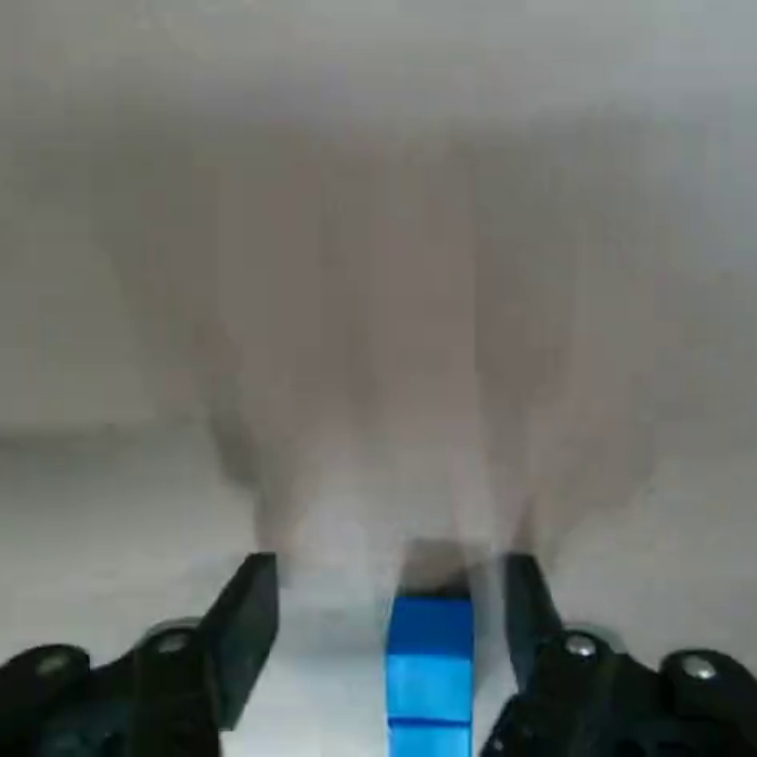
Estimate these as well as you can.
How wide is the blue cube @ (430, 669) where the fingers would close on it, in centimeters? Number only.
1.9
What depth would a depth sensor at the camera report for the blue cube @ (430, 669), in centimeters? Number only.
13.7
